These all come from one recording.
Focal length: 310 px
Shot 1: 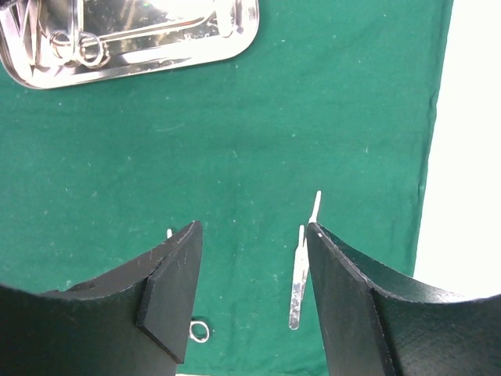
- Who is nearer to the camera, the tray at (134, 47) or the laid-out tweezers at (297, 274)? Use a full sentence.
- Weighing the tray at (134, 47) against the laid-out tweezers at (297, 274) for camera distance, the nearer is the tray.
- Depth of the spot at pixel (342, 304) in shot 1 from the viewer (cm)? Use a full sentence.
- The estimated depth of the spot at pixel (342, 304) in shot 1 from the camera is 8.9 cm.
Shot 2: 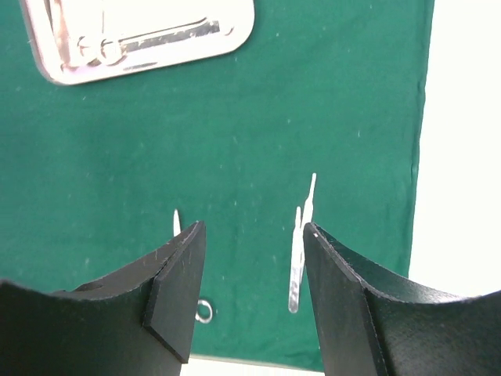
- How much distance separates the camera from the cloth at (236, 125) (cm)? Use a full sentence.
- The range from the camera to the cloth at (236, 125) is 32.8 cm.
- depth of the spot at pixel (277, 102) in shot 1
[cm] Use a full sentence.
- Looking through the camera, the spot at pixel (277, 102) in shot 1 is about 29.1 cm away.
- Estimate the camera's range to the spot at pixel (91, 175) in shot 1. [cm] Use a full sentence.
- The z-distance from the camera to the spot at pixel (91, 175) in shot 1 is 31.9 cm.
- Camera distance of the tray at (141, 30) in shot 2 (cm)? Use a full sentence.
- The distance from the camera to the tray at (141, 30) in shot 2 is 32.2 cm.
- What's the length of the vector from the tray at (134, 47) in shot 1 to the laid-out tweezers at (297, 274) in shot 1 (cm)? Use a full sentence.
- The segment joining the tray at (134, 47) in shot 1 and the laid-out tweezers at (297, 274) in shot 1 has a length of 27.8 cm.
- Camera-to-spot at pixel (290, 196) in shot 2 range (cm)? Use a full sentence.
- The depth of the spot at pixel (290, 196) in shot 2 is 33.4 cm.
